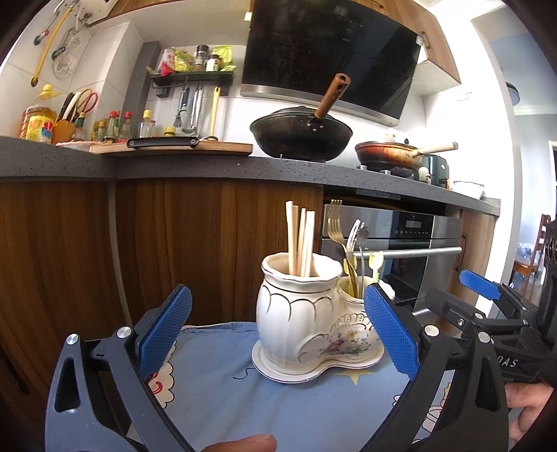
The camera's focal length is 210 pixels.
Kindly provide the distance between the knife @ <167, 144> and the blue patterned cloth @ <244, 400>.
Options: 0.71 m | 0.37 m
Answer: 0.37 m
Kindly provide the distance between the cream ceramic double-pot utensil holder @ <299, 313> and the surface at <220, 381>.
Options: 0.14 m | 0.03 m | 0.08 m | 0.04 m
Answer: 0.14 m
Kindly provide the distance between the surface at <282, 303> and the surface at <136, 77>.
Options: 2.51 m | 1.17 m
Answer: 1.17 m
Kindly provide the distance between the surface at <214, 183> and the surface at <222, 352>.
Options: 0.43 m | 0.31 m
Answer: 0.31 m
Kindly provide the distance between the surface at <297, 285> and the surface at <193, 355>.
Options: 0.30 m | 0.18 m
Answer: 0.18 m
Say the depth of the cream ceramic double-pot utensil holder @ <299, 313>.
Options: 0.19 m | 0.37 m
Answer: 0.19 m
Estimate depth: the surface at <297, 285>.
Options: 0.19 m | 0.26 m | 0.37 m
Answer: 0.19 m
